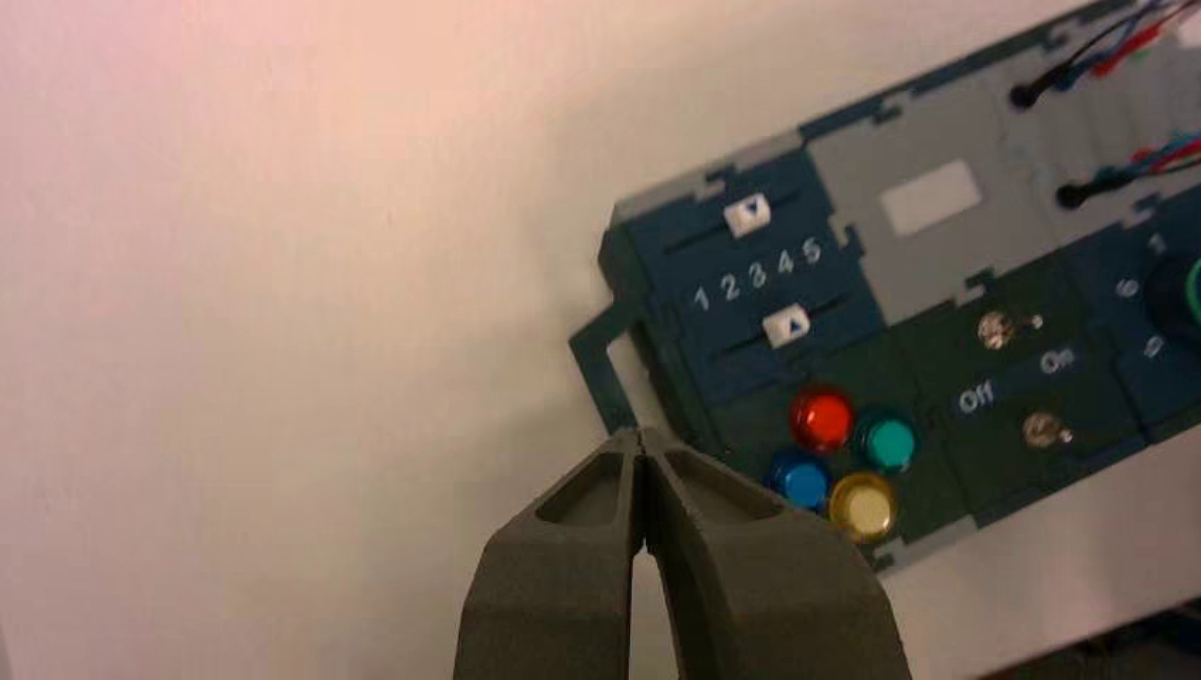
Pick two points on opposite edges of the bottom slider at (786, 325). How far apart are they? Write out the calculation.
Physical size ≈ 2.0 cm
Opposite edges: (766, 336), (806, 316)
Size in the image = √((806 − 766)² + (336 − 316)²) = 45 px
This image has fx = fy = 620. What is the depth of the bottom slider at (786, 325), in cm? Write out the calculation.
Distance = focal length × physical size / size in the image = 620 × 2.0 / 45 = 27.6 cm
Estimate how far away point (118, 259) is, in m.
0.37
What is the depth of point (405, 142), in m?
0.38
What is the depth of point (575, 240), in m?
0.38
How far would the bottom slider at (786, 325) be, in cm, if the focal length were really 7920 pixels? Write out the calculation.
Distance = focal length × physical size / size in the image = 7920 × 2.0 / 45 = 352.0 cm
